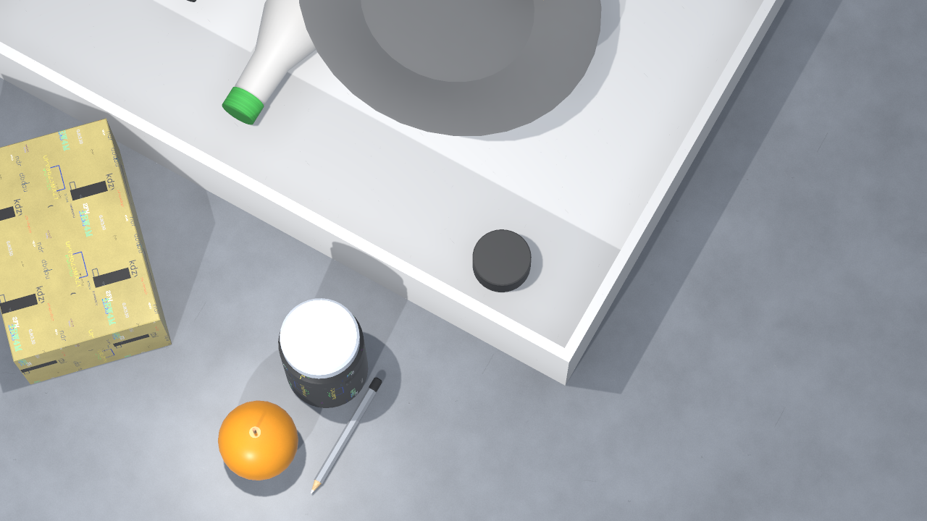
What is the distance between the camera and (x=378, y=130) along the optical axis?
77.69 inches

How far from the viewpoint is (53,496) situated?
6.193 ft

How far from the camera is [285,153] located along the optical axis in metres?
1.968

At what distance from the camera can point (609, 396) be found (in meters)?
1.910

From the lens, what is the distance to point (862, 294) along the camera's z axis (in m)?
1.934

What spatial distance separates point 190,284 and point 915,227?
1.954 feet

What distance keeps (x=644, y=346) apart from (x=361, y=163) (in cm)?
27.9

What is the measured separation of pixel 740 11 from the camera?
2.004 meters

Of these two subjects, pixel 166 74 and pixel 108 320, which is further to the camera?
pixel 166 74

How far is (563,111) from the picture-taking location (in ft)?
6.489

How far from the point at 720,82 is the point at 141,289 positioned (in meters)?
0.490

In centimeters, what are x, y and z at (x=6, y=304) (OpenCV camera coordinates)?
(-35.6, 3.4, 185.4)

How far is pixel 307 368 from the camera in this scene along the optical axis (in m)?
1.808

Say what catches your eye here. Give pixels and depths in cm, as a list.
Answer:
- pencil (346, 433): 189.5 cm
- jar (323, 353): 181.2 cm

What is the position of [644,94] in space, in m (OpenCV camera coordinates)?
(0.151, -0.139, 1.982)

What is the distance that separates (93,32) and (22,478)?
1.259 feet
